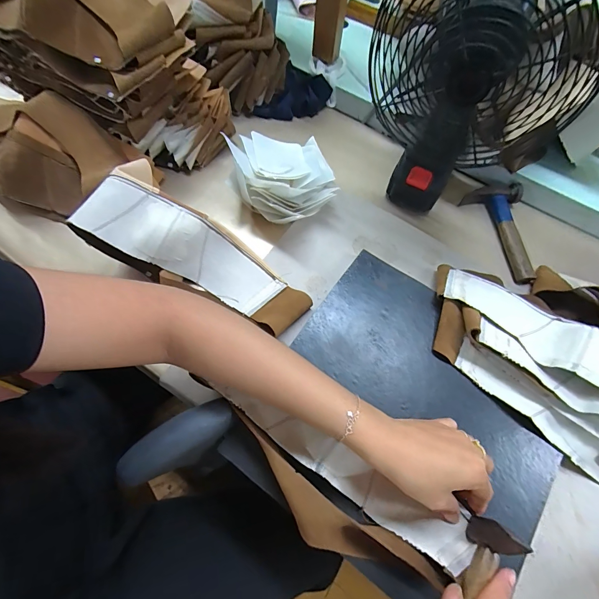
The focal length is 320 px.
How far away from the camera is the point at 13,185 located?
0.443m

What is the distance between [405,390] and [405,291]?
0.127 metres

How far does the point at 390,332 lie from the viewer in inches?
15.61

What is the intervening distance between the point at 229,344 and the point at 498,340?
0.944ft

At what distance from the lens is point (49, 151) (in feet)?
1.474

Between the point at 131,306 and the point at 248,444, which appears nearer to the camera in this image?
the point at 131,306

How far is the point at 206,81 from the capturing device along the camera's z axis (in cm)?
50.8

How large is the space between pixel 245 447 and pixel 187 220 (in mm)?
271

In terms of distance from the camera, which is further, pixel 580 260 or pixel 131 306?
pixel 580 260

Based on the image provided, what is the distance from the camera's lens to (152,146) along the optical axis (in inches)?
19.18

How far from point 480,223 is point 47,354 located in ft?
1.784

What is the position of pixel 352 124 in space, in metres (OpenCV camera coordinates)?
(0.095, -0.310, 0.586)

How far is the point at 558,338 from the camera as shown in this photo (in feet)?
1.167

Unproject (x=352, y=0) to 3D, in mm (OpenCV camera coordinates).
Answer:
(102, -571, 638)

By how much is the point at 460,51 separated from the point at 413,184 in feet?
0.549

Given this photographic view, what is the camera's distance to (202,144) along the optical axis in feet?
1.606

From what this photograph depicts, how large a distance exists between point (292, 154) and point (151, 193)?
204 mm

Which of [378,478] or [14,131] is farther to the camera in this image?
[14,131]

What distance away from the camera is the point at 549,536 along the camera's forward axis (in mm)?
323

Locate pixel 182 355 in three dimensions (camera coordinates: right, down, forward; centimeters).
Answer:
(-10.0, 4.9, 27.6)

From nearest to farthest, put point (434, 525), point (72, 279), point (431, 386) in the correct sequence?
1. point (72, 279)
2. point (434, 525)
3. point (431, 386)

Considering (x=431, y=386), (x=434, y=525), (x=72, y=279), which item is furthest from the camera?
(x=431, y=386)

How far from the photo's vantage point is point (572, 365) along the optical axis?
32.6 centimetres
